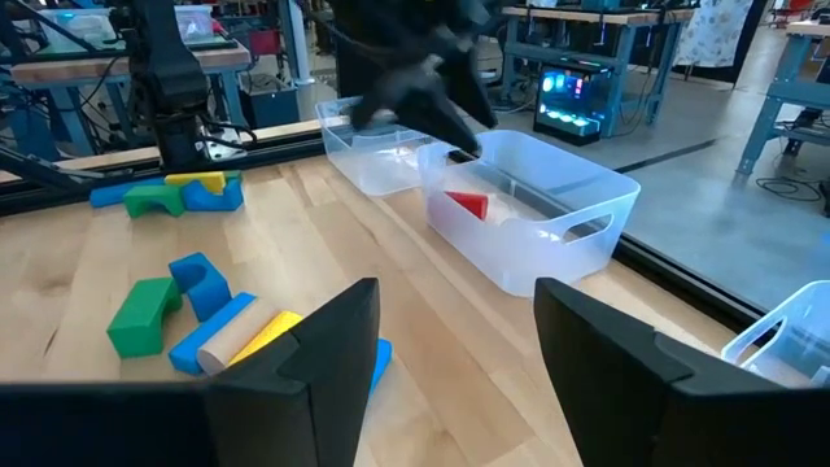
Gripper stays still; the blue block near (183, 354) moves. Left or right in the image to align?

Right.

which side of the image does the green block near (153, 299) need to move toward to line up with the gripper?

Right.

